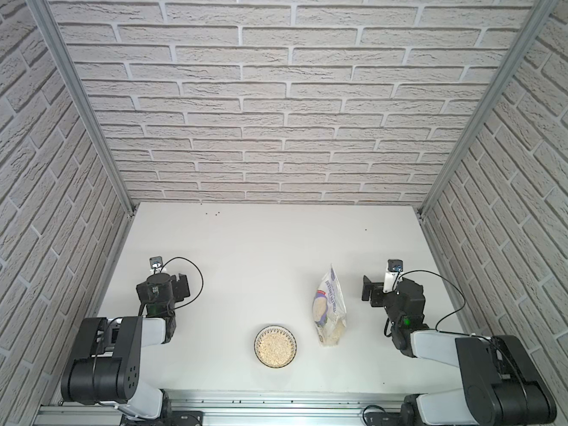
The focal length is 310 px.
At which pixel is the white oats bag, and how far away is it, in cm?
(329, 308), 81.2 cm
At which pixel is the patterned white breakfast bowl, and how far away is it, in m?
(275, 346), 0.830 m
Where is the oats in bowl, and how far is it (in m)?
(275, 347), 0.828 m
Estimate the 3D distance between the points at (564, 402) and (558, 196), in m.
0.460
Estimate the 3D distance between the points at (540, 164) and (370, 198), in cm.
53.6
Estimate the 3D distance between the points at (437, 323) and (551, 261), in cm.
32.5
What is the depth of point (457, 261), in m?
1.061
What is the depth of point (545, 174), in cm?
73.0
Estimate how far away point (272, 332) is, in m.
0.870
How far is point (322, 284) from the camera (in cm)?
85.0
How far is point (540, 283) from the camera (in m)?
0.743
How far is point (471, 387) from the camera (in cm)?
47.1
